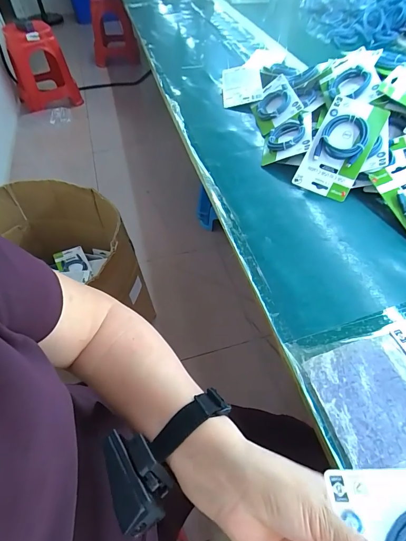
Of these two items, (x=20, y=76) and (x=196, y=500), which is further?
(x=20, y=76)

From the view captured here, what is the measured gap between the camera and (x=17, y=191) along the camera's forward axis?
3.352 feet

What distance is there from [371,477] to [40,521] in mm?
233

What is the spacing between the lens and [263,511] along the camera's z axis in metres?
0.21

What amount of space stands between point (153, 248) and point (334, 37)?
4.754 ft

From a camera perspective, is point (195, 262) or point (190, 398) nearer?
point (190, 398)

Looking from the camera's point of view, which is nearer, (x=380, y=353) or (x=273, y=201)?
(x=380, y=353)

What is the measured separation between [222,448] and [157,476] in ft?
0.17

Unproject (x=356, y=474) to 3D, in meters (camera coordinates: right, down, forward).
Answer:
(0.118, 0.157, 0.240)

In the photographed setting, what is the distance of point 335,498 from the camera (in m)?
0.23

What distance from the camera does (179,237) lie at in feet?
6.32

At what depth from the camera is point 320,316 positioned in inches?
16.27

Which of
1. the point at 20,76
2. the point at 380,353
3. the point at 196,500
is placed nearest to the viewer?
the point at 196,500

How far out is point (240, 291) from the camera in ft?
4.16

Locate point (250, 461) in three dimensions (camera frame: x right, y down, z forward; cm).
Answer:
(3.4, 13.8, 22.6)

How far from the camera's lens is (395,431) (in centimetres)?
32.3

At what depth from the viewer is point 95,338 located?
1.017 ft

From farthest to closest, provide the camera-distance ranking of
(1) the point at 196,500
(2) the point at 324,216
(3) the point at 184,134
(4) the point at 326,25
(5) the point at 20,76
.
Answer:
(5) the point at 20,76 > (4) the point at 326,25 > (3) the point at 184,134 > (2) the point at 324,216 > (1) the point at 196,500

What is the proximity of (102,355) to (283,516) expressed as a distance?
198mm

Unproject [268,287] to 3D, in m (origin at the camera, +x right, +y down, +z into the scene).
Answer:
(0.094, 0.024, 0.446)

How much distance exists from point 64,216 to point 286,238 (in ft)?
2.85

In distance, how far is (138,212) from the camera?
2.06m

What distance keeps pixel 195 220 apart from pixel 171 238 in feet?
0.85
